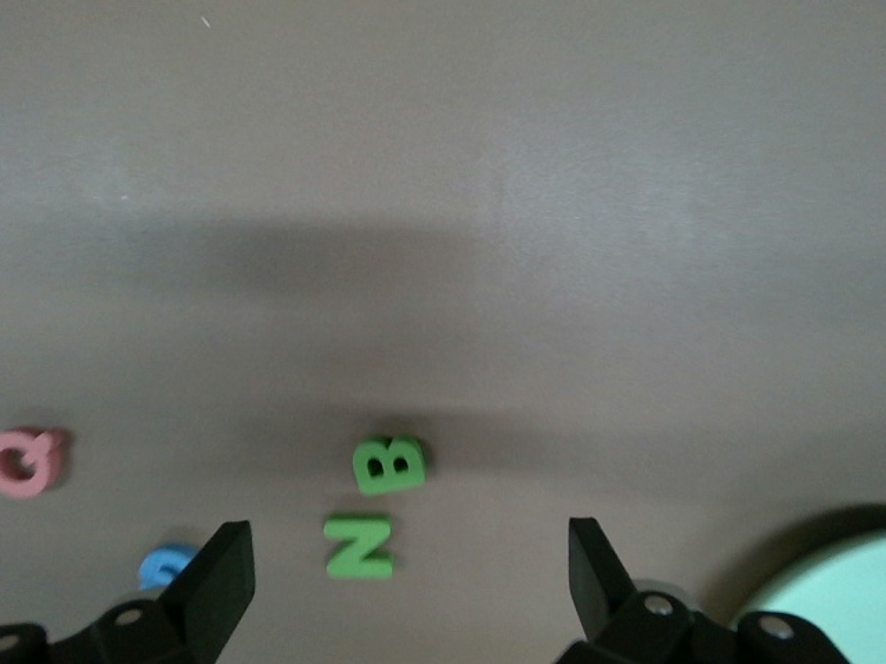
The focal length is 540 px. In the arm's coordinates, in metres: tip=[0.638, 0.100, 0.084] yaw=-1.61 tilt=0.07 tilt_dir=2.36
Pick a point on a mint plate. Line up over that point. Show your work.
Mint plate: at (823, 598)
Going straight down, the gripper lands at: (429, 431)
Error right in the picture ≈ 0.187 m
Error up in the picture ≈ -0.084 m
Picture right, in the arm's axes = (cos(yaw), sin(yaw)) = (cos(-1.61), sin(-1.61)) = (-0.039, -0.999)
Picture up, in the arm's axes = (-sin(yaw), cos(yaw)) = (0.999, -0.039)
Move = error right × picture right + error up × picture up = 0.187 × (-0.039, -0.999) + (-0.084) × (0.999, -0.039) = (-0.091, -0.184) m
Target = tip + move = (0.638, 0.100) + (-0.091, -0.184) = (0.547, -0.084) m
Length of the move = √((-0.091)² + (-0.184)²) = 0.205 m
Lined up before moving (within 0.02 m)? 0.205 ≥ 0.02, so no
